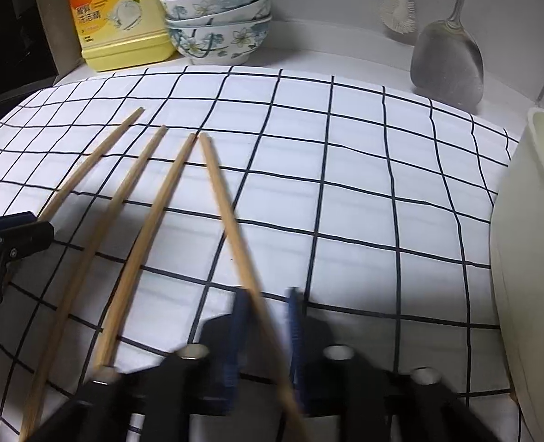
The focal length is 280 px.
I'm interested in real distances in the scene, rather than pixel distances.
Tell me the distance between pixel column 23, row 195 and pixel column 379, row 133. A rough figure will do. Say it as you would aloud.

twenty-nine centimetres

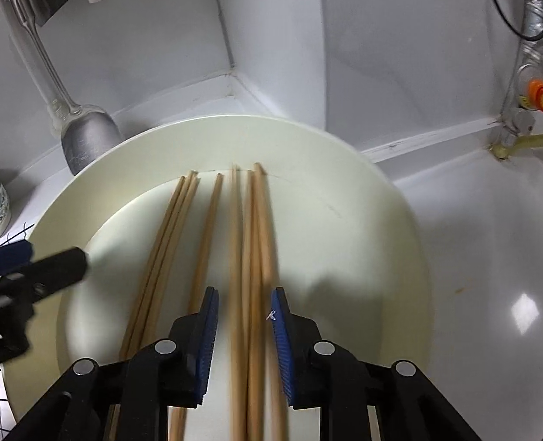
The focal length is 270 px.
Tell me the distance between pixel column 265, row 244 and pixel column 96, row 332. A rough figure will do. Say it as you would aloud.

fifteen centimetres

